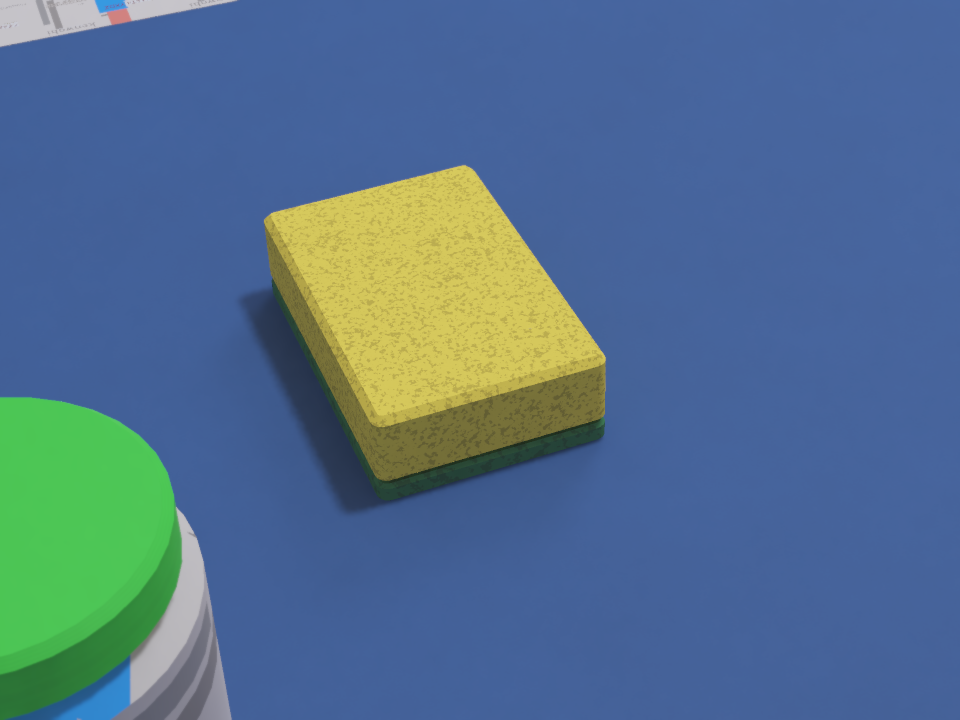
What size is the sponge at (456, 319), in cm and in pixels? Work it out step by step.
Real span ≈ 7.2 cm
Edges: (309, 363), (557, 290)
Span in pixels = √((557 − 309)² + (363 − 290)²) = 259 px
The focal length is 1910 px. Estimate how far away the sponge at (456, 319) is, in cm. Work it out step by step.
Depth = focal length × real span / span in pixels = 1910 × 7.2 / 259 = 53.1 cm
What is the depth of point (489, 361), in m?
0.49
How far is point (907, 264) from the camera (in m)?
0.56
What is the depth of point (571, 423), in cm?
49.6
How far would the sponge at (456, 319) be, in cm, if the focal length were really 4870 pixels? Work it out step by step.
Depth = focal length × real span / span in pixels = 4870 × 7.2 / 259 = 135.4 cm
